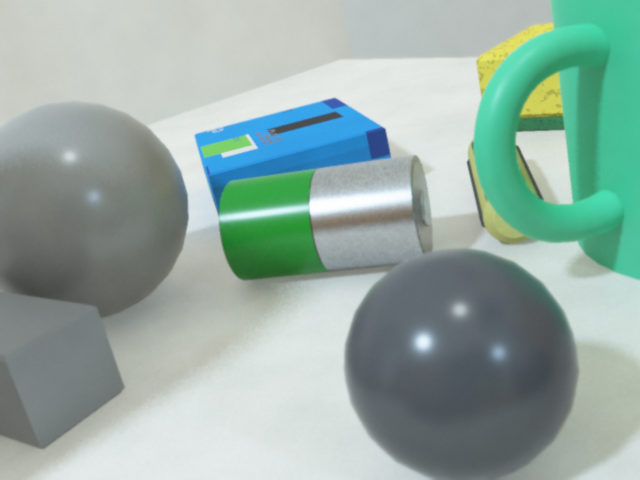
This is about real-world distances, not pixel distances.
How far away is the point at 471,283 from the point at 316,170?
0.121 m

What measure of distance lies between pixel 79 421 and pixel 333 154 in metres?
0.148

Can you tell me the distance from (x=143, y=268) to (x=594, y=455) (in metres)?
0.141

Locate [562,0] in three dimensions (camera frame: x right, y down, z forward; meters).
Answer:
(0.061, -0.060, 0.203)

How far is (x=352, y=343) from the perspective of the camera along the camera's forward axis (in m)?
0.144

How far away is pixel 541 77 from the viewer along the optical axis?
186 millimetres

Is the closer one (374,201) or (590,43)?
(590,43)

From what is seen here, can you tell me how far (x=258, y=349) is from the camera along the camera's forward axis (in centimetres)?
22.0

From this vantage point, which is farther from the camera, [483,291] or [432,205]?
[432,205]

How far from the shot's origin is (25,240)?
225mm

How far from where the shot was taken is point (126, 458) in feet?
0.603

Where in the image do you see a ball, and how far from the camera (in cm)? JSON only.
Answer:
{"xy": [87, 206], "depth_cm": 22.5}

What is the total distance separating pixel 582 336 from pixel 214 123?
1.234 feet

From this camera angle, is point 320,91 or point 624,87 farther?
point 320,91

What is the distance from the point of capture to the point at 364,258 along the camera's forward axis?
24.2 centimetres

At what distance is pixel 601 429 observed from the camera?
0.517 ft

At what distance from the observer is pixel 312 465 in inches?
6.56

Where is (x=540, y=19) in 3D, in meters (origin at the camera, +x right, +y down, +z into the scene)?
(0.801, -0.801, 2.924)
